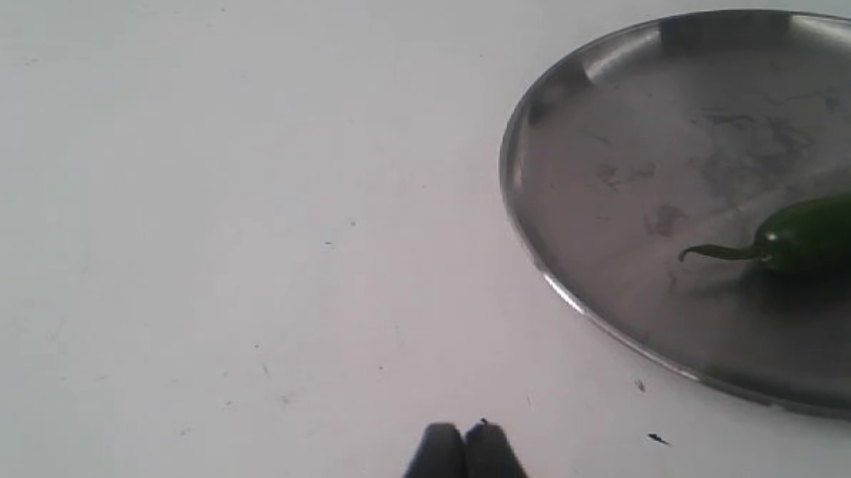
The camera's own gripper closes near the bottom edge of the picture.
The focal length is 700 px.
The planar move that aligns the end effector with the plate @ column 687, row 126 is 0.113 m to the right and 0.024 m up.
Measured along the approach axis, the fingertips are short of the green vegetable @ column 848, row 230 by 0.157 m.
To bring the tool in line with the green vegetable @ column 848, row 230, nudge it right.
The plate @ column 687, row 126 is at a depth of 0.348 m.
